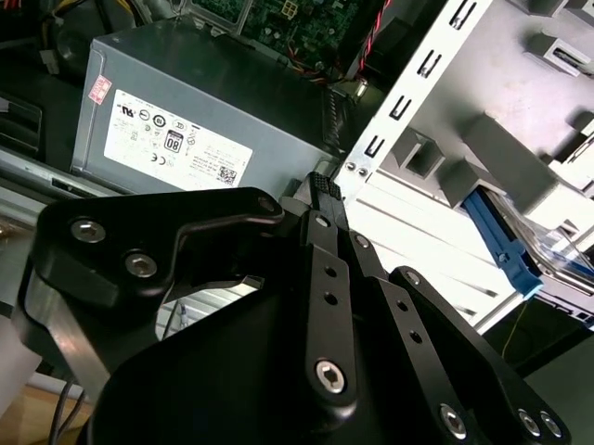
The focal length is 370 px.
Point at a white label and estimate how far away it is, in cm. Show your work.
Position in the image: (153, 141)
Opposite edges: (110, 122), (239, 180)
Apparent size = sqrt((239 - 110)**2 + (180 - 122)**2) = 141 px
Physical size ~ 7.7 cm
Distance from the camera = focal length * physical size / apparent size = 370 * 7.7 / 141 = 20.2 cm
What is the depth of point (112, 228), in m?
0.08
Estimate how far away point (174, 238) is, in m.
0.08
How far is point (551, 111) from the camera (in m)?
0.33
